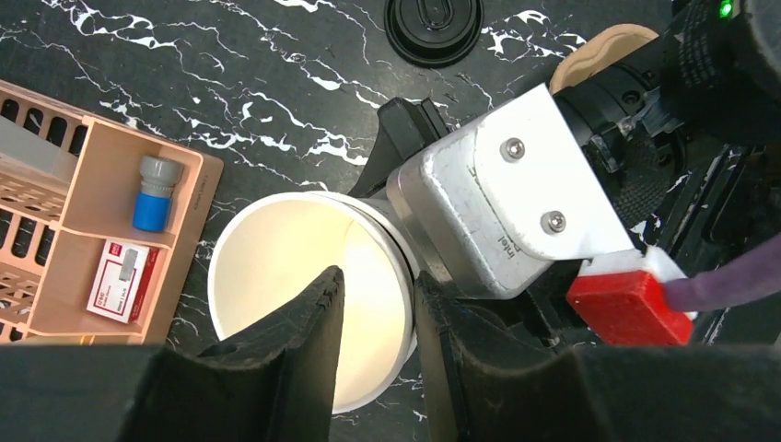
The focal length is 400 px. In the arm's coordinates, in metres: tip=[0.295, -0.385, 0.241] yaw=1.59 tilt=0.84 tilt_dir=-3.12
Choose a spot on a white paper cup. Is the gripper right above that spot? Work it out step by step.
White paper cup: at (297, 234)
Spot straight below the gripper: (377, 265)
Error right in the picture ≈ -0.033 m
Error up in the picture ≈ 0.013 m
Picture right, in the arm's axes = (cos(yaw), sin(yaw)) = (cos(1.59), sin(1.59)) = (-0.019, 1.000)
Picture up, in the arm's axes = (-sin(yaw), cos(yaw)) = (-1.000, -0.019)
Move = error right × picture right + error up × picture up = -0.033 × (-0.019, 1.000) + 0.013 × (-1.000, -0.019) = (-0.012, -0.033) m
New position = tip + move = (0.295, -0.385) + (-0.012, -0.033) = (0.283, -0.418) m
Length of the move = √((-0.012)² + (-0.033)²) = 0.035 m
Lined up (within 0.02 m)? 0.035 ≥ 0.02, so no
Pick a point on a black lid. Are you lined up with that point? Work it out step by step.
Black lid: at (432, 27)
Spot straight below the gripper: (377, 265)
Error right in the picture ≈ 0.044 m
Error up in the picture ≈ 0.181 m
Picture right, in the arm's axes = (cos(yaw), sin(yaw)) = (cos(1.59), sin(1.59)) = (-0.019, 1.000)
Picture up, in the arm's axes = (-sin(yaw), cos(yaw)) = (-1.000, -0.019)
Move = error right × picture right + error up × picture up = 0.044 × (-0.019, 1.000) + 0.181 × (-1.000, -0.019) = (-0.182, 0.041) m
New position = tip + move = (0.295, -0.385) + (-0.182, 0.041) = (0.113, -0.344) m
Length of the move = √((-0.182)² + 0.041²) = 0.187 m
Lined up (within 0.02 m)? 0.187 ≥ 0.02, so no
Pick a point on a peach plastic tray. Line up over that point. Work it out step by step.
Peach plastic tray: at (61, 220)
Spot straight below the gripper: (377, 265)
Error right in the picture ≈ -0.229 m
Error up in the picture ≈ 0.015 m
Picture right, in the arm's axes = (cos(yaw), sin(yaw)) = (cos(1.59), sin(1.59)) = (-0.019, 1.000)
Picture up, in the arm's axes = (-sin(yaw), cos(yaw)) = (-1.000, -0.019)
Move = error right × picture right + error up × picture up = -0.229 × (-0.019, 1.000) + 0.015 × (-1.000, -0.019) = (-0.011, -0.229) m
New position = tip + move = (0.295, -0.385) + (-0.011, -0.229) = (0.284, -0.614) m
Length of the move = √((-0.011)² + (-0.229)²) = 0.229 m
Already lined up (within 0.02 m)? 0.229 ≥ 0.02, so no
